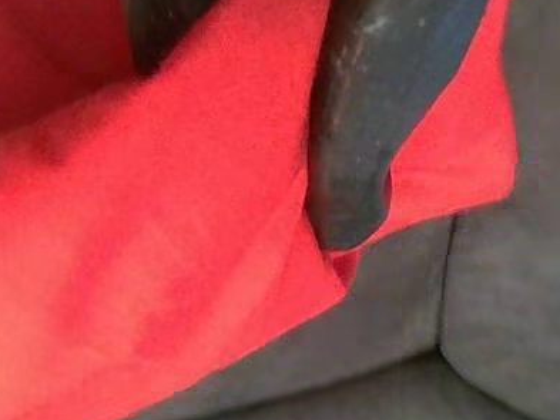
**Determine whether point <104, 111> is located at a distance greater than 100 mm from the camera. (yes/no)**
no

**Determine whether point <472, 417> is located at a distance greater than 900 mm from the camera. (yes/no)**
no

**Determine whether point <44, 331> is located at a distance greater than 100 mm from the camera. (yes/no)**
no

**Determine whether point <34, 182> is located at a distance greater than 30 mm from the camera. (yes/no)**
yes

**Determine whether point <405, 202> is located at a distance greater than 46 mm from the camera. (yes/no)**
yes

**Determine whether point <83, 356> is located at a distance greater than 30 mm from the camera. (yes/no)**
yes

